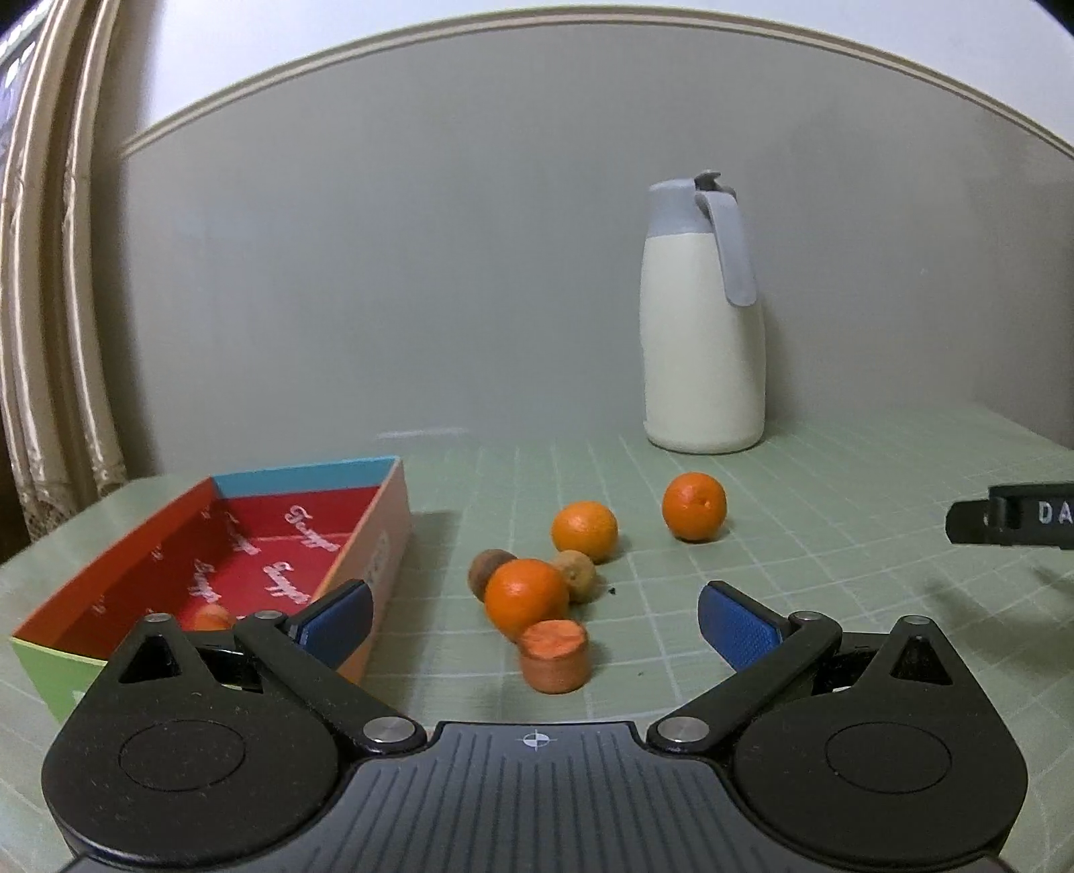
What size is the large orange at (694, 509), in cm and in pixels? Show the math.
True size ≈ 4.3 cm
Edges: (694, 472), (694, 541)
Size in pixels = 541 - 472 = 69 px
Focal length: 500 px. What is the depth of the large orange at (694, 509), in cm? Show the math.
Distance = focal length · true size / size in pixels = 500 · 4.3 / 69 = 31.2 cm
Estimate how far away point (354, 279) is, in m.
0.548
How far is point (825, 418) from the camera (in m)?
0.544
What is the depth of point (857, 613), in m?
0.212
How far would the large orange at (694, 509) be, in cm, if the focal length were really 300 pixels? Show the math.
Distance = focal length · true size / size in pixels = 300 · 4.3 / 69 = 18.7 cm
